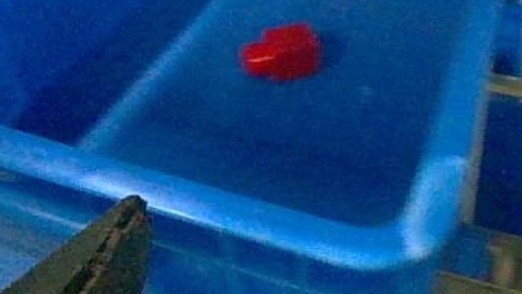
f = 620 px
| finger-to-red block at (278,50) gap (centimetres) | 39.8 |
